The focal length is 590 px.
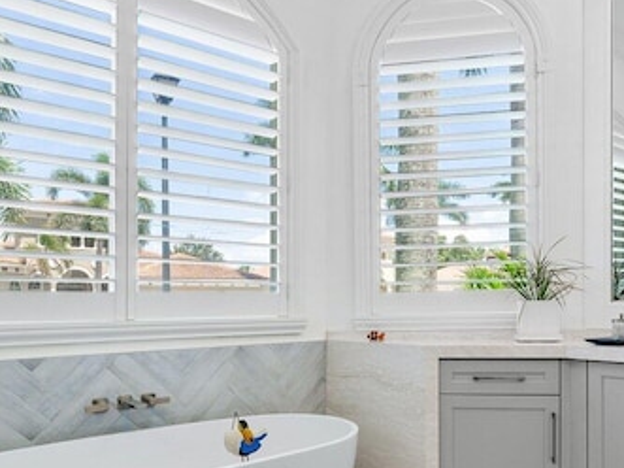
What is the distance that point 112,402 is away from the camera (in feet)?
8.15

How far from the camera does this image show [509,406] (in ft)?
8.19

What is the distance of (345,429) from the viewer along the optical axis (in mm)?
2473

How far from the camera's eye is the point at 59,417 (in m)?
2.36

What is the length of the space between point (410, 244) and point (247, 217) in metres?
0.86

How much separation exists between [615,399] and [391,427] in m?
0.98

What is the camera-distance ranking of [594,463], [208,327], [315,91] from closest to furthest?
[594,463] < [208,327] < [315,91]

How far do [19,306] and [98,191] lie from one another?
21.6 inches

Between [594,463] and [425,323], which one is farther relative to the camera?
[425,323]

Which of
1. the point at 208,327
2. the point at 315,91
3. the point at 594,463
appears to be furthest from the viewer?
the point at 315,91

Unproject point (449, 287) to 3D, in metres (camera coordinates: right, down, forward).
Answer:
(0.73, 0.29, 3.07)

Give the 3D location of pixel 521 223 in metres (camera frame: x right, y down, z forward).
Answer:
(1.08, -0.05, 2.99)

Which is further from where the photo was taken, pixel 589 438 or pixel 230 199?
pixel 230 199

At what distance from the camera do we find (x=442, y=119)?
312 cm

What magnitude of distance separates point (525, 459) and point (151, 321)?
174 centimetres

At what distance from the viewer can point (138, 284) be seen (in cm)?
267

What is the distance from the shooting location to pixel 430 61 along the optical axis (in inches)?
126

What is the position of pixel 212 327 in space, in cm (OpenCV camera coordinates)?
(-46, 44, 281)

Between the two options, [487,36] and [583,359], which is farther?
[487,36]

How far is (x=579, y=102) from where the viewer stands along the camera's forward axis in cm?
302

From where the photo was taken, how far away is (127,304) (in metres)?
2.62

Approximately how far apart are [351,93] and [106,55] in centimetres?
127

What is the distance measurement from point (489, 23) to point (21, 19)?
2.17m
